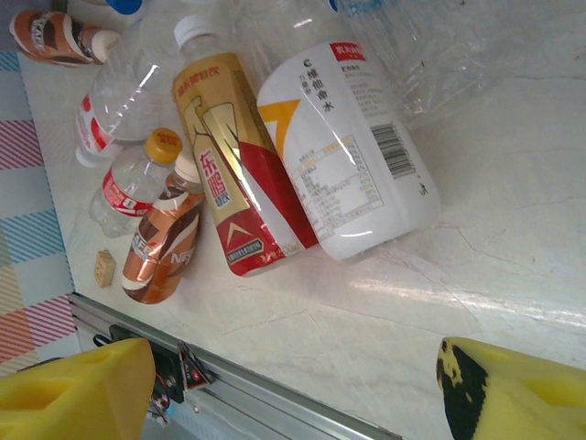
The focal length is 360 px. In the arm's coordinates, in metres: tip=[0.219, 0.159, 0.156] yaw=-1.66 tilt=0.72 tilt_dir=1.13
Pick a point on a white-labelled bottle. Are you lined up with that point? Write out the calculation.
White-labelled bottle: pixel (343, 151)
Spot straight below the gripper: (459, 234)
Error right in the image: about -0.038 m
Error up in the image: about 0.049 m
Image right, in the arm's axes = (cos(yaw), sin(yaw)) = (cos(-1.66), sin(-1.66)) = (-0.089, -0.996)
Image up, in the arm's axes = (-sin(yaw), cos(yaw)) = (0.996, -0.089)
Move = error right * image right + error up * image up = -0.038 * (-0.089, -0.996) + 0.049 * (0.996, -0.089) = (0.052, 0.033) m
New position = tip + move = (0.219, 0.159) + (0.052, 0.033) = (0.271, 0.192) m
Distance to move = sqrt(0.052^2 + 0.033^2) = 0.062 m
Lined up (within 0.02 m)? 0.062 >= 0.02, so no
